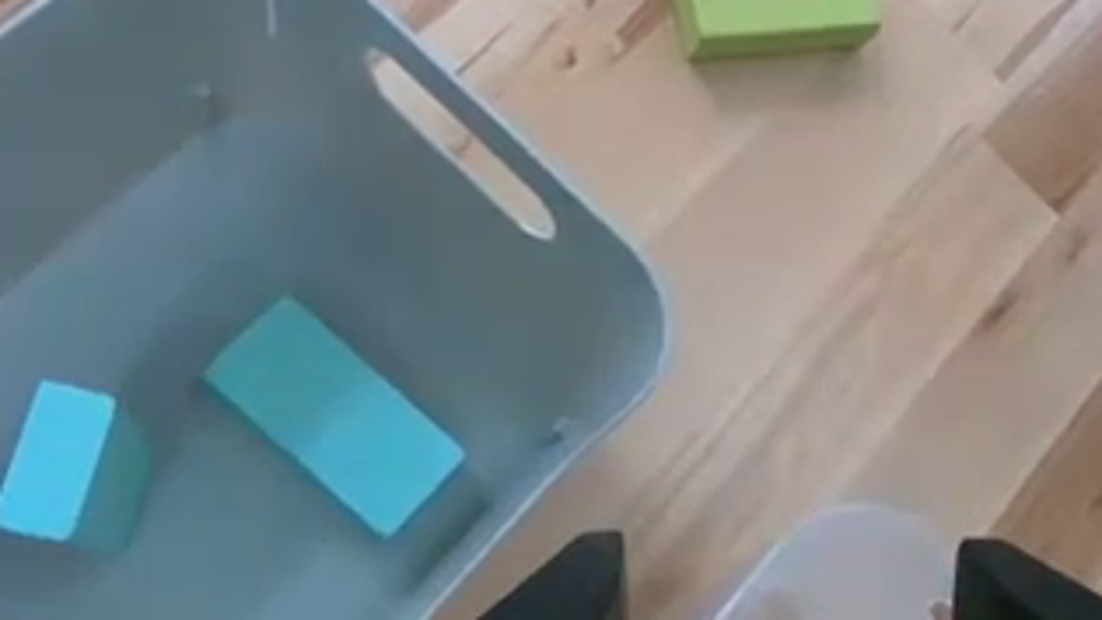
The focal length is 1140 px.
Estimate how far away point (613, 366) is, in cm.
27.0
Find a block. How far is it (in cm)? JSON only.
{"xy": [299, 383], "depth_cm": 28.0}
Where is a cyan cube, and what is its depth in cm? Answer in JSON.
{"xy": [78, 471], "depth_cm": 22.3}
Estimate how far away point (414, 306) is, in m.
0.305
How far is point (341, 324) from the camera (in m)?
0.300
